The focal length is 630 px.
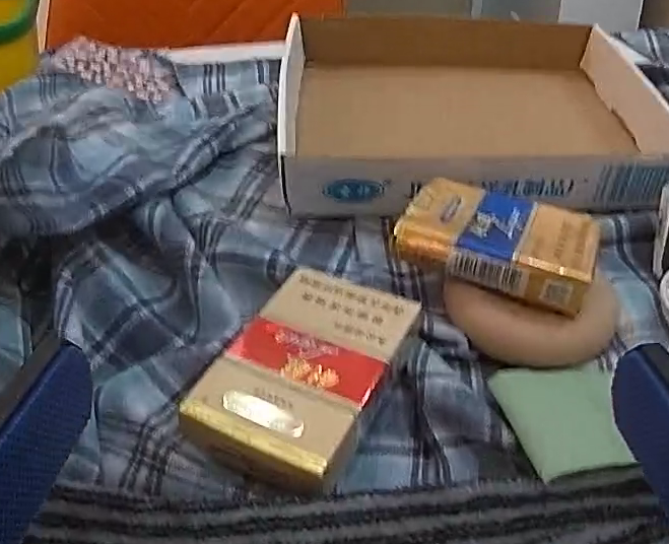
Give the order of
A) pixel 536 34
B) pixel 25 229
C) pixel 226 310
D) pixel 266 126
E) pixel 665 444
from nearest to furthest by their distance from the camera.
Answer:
pixel 665 444 < pixel 25 229 < pixel 226 310 < pixel 266 126 < pixel 536 34

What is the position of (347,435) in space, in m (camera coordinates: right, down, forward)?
(0.004, 0.055, 0.203)

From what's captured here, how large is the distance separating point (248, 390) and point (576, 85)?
36.2cm

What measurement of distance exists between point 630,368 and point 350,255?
0.215 meters

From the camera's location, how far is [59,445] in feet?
0.319

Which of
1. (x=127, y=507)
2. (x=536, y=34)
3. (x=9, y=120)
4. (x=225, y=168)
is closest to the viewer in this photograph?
(x=127, y=507)

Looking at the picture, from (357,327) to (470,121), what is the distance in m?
0.218

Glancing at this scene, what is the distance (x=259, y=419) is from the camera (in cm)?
20.3

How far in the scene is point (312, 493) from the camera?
0.646 feet

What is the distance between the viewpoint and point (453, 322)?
264 millimetres

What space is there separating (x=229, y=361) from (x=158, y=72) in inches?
12.11

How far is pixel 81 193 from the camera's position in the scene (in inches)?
11.03

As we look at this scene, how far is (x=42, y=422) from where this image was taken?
3.62 inches

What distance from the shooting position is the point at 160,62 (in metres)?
0.461

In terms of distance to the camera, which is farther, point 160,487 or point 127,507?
point 160,487

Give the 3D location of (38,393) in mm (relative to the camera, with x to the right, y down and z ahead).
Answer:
(-47, 21, 91)

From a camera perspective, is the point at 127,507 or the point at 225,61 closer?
the point at 127,507

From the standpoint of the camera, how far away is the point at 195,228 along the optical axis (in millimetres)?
304

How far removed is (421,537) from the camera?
0.168 m

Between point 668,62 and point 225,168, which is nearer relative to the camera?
point 225,168

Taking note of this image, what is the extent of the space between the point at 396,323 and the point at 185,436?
90 mm

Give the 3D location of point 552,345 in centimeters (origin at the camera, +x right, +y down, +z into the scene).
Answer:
(8.8, 3.2, 24.4)

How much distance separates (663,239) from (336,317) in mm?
172
